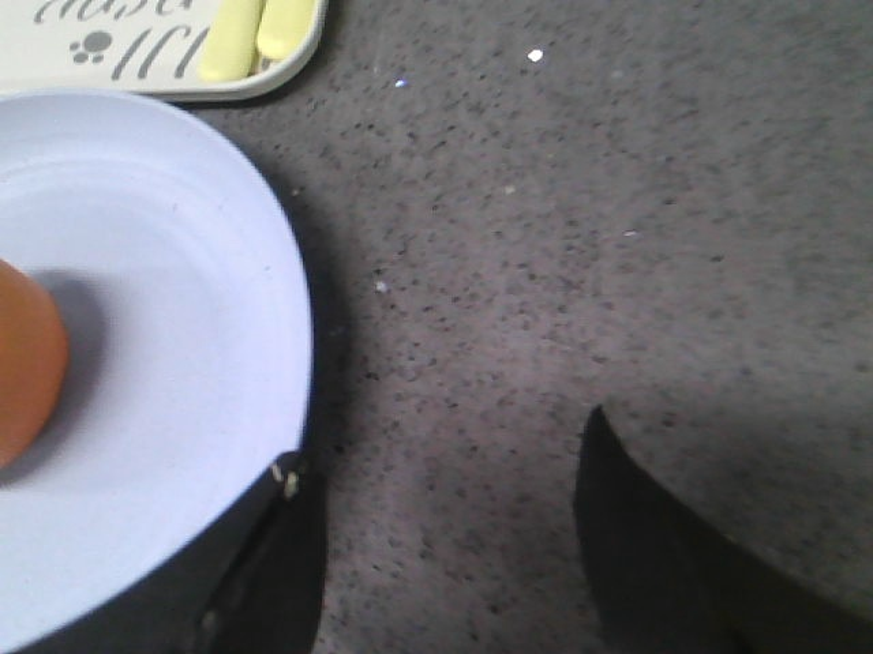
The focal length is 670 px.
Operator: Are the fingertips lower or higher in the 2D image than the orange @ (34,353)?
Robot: In the 2D image, the fingertips appear lower than the orange @ (34,353).
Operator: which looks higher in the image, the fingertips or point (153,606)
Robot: In the image, the fingertips appear higher than point (153,606).
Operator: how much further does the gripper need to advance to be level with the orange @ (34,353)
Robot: Estimated 82 millimeters.
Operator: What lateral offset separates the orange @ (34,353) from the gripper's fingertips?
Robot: For the orange @ (34,353): 119 millimeters left.
